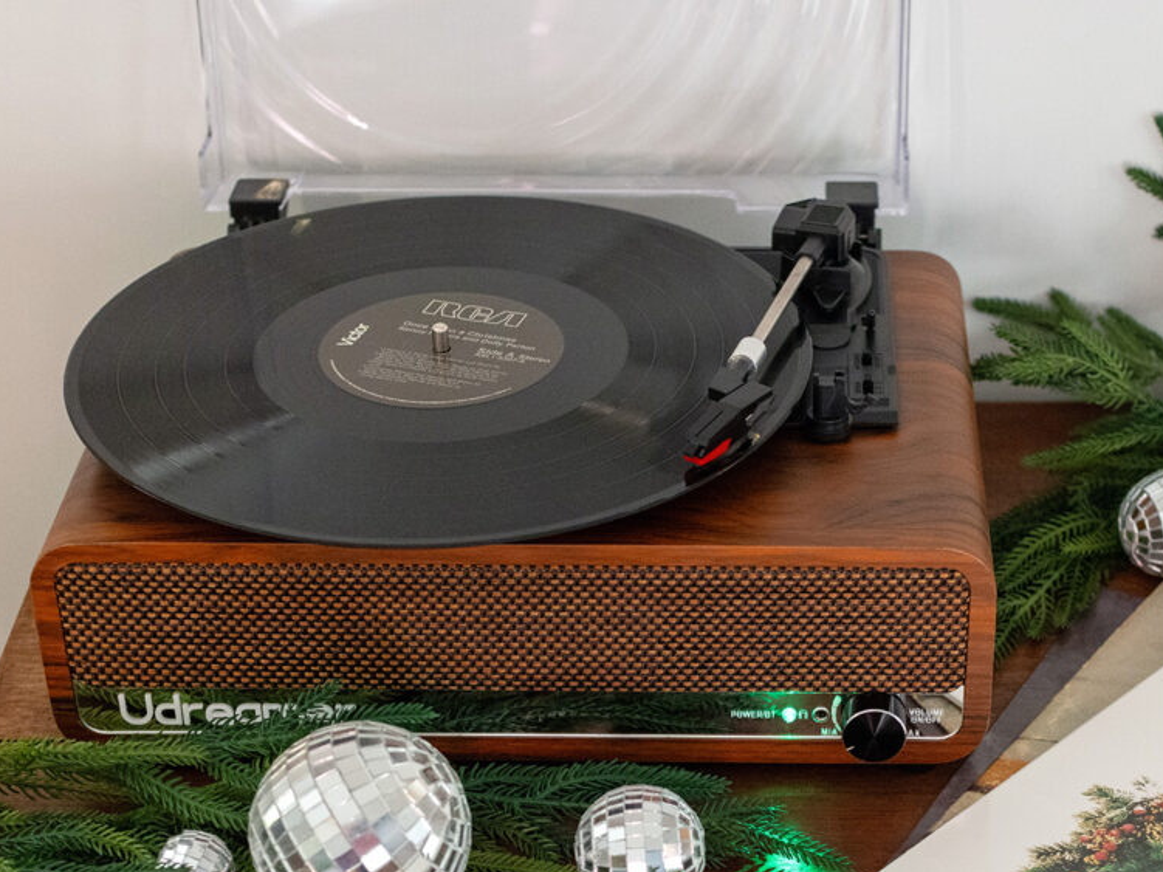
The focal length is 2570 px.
distance from camera to the woven mesh speaker cloth (cm)	98.1
distance from camera to the spot at pixel [260, 133] (cm)	124.6
distance from camera to the silver disco ball ornament at [360, 830] (cm)	89.1
distance from camera to the spot at pixel [1120, 446] (cm)	114.2
distance from camera to the spot at pixel [559, 378] (cm)	102.8
distance from camera to the spot at pixel [631, 14] (cm)	121.7
Euclidean the silver disco ball ornament at [360, 830]–the woven mesh speaker cloth at [508, 631] (cm)	12.2
distance the spot at pixel [559, 378] to the spot at pixel [631, 14] (cm)	26.9
